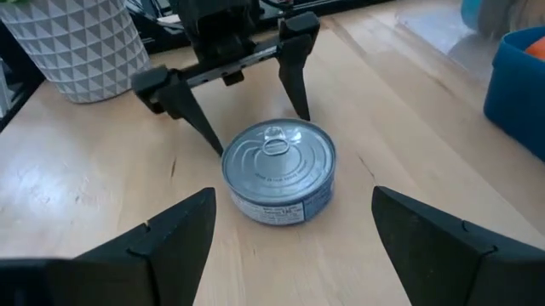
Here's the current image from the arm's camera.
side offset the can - Left 0.5 cm
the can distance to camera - 18.7 cm
